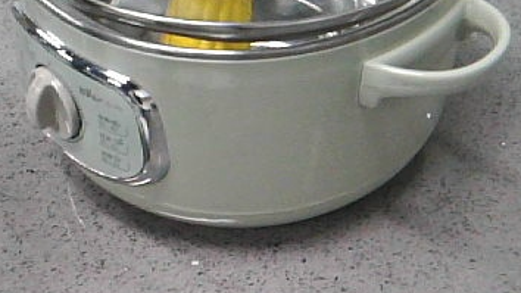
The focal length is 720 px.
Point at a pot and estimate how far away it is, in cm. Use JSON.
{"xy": [243, 30], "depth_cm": 30.6}
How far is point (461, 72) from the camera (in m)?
0.307
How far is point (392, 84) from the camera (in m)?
0.317
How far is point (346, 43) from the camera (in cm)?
30.8
